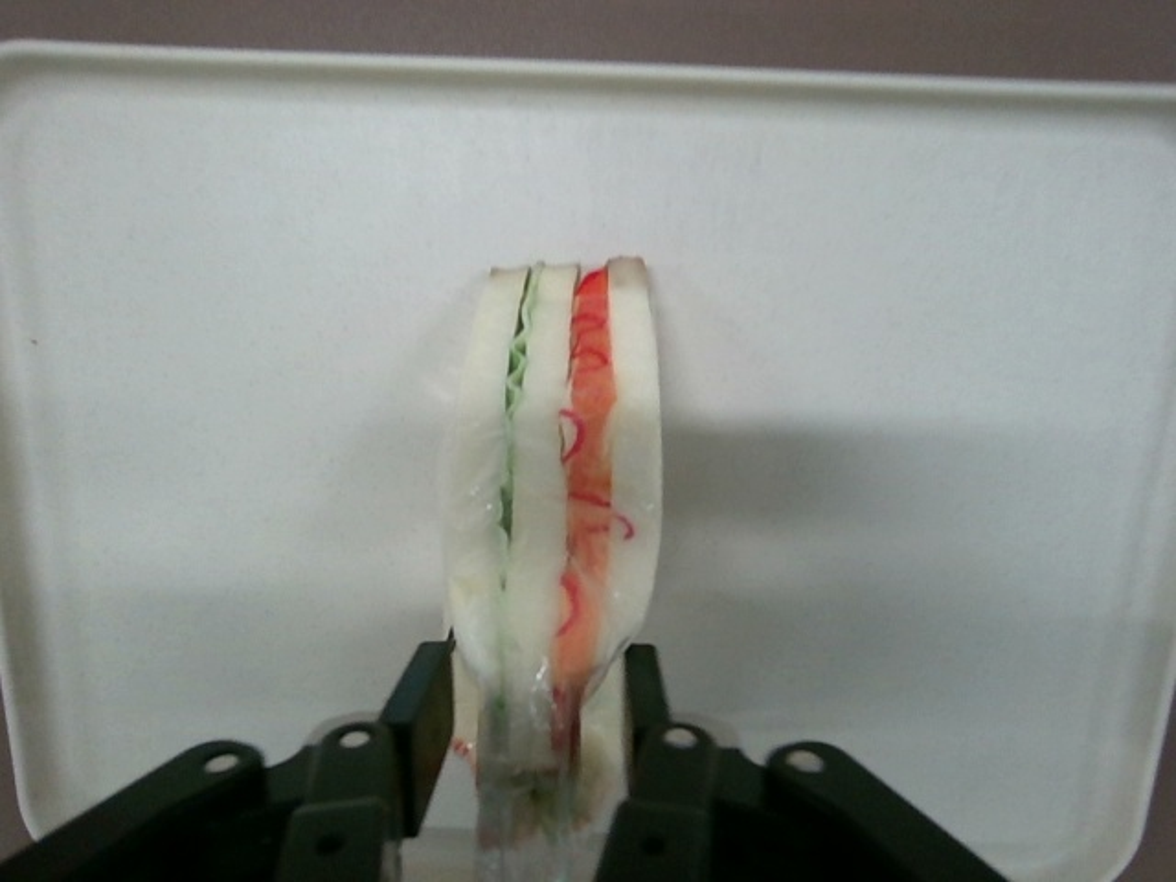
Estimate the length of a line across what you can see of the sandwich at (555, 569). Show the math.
Physical span ≈ 4.6 cm
Endpoints: (445, 569), (655, 569)
Span in the image = 655 - 445 = 210 px
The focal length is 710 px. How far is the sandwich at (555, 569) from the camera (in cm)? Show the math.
Distance = focal length · physical span / span in the image = 710 · 4.6 / 210 = 15.6 cm
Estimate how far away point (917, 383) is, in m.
0.221
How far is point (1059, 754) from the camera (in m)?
0.248
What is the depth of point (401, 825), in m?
0.119
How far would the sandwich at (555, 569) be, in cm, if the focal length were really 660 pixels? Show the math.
Distance = focal length · physical span / span in the image = 660 · 4.6 / 210 = 14.5 cm
